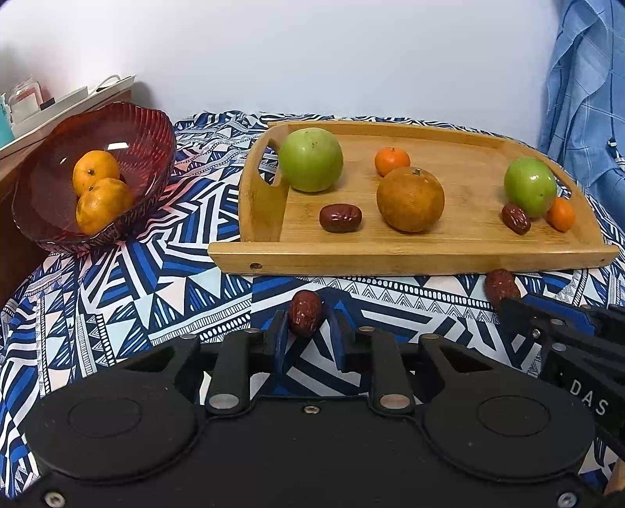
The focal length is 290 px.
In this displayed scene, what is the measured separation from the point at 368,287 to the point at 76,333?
0.226m

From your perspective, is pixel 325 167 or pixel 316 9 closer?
pixel 325 167

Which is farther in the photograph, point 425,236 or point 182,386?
point 425,236

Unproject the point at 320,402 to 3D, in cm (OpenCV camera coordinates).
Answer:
(0.2, 3.7, 6.2)

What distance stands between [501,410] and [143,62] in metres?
0.725

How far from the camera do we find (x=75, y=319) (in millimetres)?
175

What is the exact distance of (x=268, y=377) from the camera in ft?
0.501

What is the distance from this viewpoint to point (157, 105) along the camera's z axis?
538 mm

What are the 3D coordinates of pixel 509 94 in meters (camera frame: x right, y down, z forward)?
(0.454, -0.345, 0.481)

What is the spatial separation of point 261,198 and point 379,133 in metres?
0.225

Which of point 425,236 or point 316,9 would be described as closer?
point 425,236

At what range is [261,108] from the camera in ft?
1.815

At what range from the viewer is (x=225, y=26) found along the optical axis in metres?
0.430

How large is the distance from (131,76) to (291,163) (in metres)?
0.516

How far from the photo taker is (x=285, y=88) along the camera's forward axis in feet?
1.721

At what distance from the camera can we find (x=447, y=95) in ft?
1.668

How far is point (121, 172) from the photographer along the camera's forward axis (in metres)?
0.304

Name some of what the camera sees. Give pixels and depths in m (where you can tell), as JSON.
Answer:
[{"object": "wooden tray", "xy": [390, 259], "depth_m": 0.182}, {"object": "red date", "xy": [306, 312], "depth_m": 0.159}, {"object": "red glass bowl", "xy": [47, 218]}]
